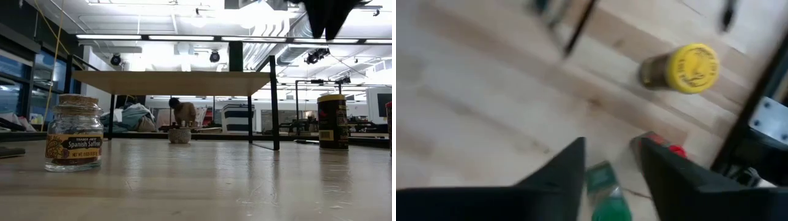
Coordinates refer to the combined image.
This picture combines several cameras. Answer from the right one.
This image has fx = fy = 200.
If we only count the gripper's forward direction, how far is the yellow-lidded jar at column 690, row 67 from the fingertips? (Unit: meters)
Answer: 0.096 meters
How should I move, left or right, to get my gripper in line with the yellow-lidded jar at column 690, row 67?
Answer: right
